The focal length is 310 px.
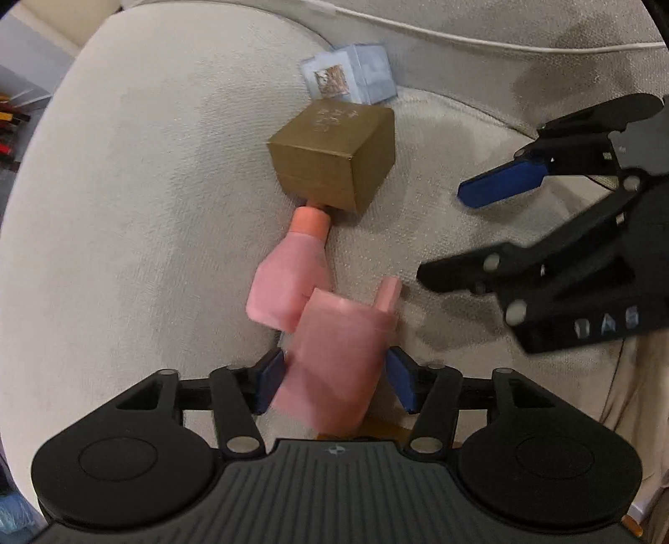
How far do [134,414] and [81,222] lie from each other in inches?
6.39

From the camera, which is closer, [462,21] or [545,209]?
[462,21]

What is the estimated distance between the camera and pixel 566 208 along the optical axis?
0.179 meters

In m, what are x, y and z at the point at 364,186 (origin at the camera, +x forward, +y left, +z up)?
(0.175, -0.014, 0.053)

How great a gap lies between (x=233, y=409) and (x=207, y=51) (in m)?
0.224

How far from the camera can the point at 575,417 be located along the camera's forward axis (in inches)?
2.27

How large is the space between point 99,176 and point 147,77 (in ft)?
0.249

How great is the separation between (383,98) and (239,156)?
0.112 m

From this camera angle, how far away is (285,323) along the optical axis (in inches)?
6.59

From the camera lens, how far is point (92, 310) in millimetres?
153

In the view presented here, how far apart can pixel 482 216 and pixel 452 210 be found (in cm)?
2.2

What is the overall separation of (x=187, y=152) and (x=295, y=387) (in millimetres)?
150

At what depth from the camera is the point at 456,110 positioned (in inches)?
7.83

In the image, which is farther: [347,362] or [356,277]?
[356,277]

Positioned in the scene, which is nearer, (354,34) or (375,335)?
(375,335)

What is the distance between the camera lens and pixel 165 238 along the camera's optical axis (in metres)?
0.166

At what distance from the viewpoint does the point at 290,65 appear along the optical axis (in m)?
0.189

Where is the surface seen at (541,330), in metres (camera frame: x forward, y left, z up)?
(0.096, -0.073, -0.019)

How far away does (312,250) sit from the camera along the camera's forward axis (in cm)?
18.0

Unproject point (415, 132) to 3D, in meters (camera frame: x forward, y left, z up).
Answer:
(0.203, -0.053, 0.104)

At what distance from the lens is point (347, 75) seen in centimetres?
18.6
